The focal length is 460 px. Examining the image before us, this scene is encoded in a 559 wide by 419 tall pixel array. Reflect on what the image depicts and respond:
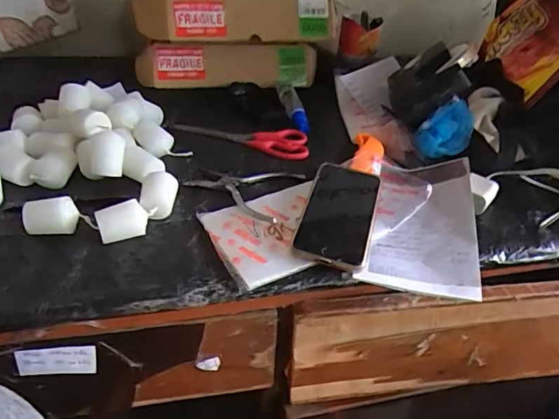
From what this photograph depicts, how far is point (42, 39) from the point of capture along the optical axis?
2.623 ft

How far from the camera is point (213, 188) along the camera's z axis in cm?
55.8

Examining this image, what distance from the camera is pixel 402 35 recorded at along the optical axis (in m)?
1.082

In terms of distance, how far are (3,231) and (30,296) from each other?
0.104 m

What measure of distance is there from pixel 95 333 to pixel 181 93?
0.436 meters

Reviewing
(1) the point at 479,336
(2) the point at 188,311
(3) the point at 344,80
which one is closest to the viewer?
(2) the point at 188,311

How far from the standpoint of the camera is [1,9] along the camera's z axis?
2.481ft

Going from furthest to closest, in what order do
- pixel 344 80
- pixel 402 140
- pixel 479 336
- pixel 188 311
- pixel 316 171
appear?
pixel 344 80 → pixel 402 140 → pixel 316 171 → pixel 479 336 → pixel 188 311

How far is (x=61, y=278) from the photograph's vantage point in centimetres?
42.9

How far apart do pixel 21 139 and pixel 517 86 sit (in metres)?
0.684

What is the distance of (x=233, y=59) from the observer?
0.753 m

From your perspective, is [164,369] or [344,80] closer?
[164,369]

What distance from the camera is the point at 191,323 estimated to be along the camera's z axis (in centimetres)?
45.4

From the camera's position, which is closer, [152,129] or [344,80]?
[152,129]

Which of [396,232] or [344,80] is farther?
[344,80]

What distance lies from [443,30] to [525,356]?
32.88 inches

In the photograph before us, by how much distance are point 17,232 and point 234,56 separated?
429 millimetres

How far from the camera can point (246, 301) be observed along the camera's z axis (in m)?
0.454

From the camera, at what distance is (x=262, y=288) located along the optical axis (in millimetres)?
448

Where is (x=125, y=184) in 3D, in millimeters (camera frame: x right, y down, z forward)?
(-182, -30, 552)

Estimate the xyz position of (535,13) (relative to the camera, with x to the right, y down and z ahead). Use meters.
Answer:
(0.399, -0.305, 0.718)

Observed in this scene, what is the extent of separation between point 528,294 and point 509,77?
0.351 m

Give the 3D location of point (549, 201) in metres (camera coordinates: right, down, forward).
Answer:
(0.338, -0.010, 0.577)
